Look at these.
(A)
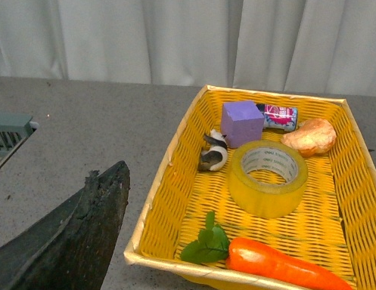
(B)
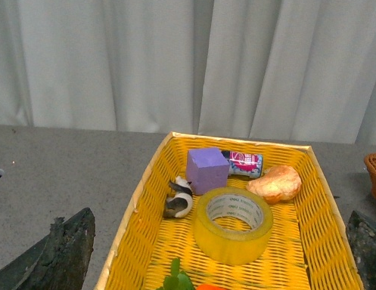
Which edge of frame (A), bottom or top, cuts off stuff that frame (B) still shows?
top

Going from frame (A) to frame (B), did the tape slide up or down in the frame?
down

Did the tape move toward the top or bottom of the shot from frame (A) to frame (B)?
bottom

